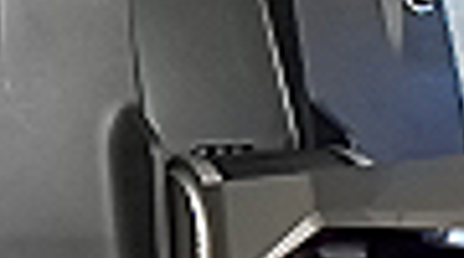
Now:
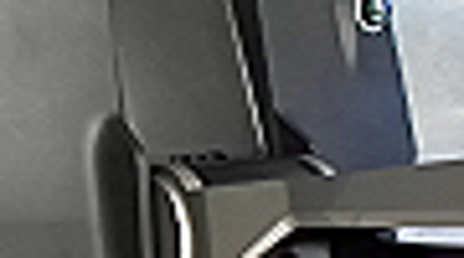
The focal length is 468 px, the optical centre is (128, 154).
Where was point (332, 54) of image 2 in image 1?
[375, 36]
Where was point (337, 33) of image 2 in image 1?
[381, 14]
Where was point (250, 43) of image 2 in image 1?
[281, 26]
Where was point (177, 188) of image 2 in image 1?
[194, 183]
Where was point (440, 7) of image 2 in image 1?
out of view
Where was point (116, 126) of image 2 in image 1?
[132, 116]
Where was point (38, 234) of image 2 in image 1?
[48, 231]
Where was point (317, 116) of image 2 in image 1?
[356, 104]
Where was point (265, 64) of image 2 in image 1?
[297, 47]
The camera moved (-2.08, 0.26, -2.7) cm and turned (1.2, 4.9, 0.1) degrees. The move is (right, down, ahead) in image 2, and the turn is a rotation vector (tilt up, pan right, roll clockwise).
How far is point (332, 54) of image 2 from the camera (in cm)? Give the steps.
Same point in image 1: (375, 36)
Lens distortion: small
With the camera's turn undone = (375, 36) rotated by (-1.2, -4.9, -0.1) degrees = (325, 50)
Shift in x = 325 − 332 = -7 px, too small to triangulate
Depth ≈ 60.0 cm
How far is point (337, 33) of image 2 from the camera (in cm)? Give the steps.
Same point in image 1: (381, 14)
Lens distortion: small
With the camera's turn undone = (381, 14) rotated by (-1.2, -4.9, -0.1) degrees = (330, 30)
Shift in x = 330 − 337 = -7 px, too small to triangulate
Depth ≈ 60.9 cm
